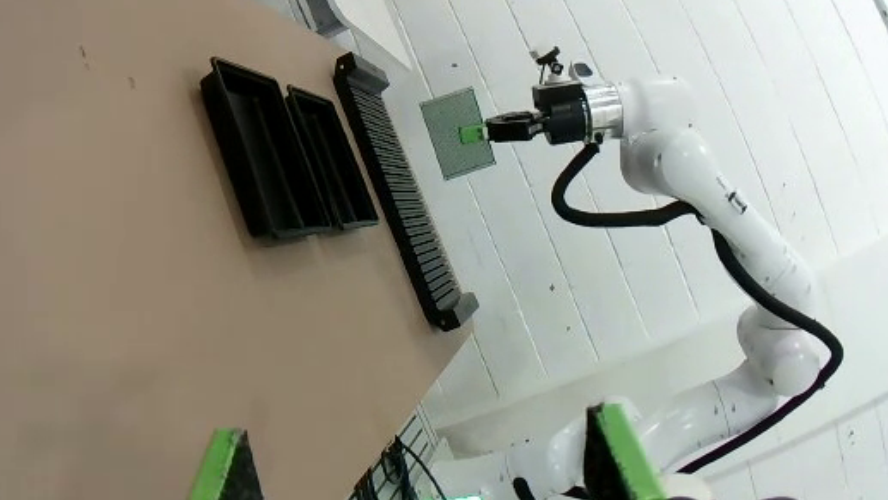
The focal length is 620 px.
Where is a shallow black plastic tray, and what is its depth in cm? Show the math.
Location: (346, 198)
Edge pixels: (305, 91), (357, 226)
Apparent span = sqrt((357 - 305)^2 + (226 - 91)^2) = 145 px
True span ≈ 18.5 cm
Distance = focal length * true span / apparent span = 620 * 18.5 / 145 = 79.1 cm
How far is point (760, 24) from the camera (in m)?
1.91
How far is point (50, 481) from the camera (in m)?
0.26
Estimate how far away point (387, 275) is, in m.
0.87
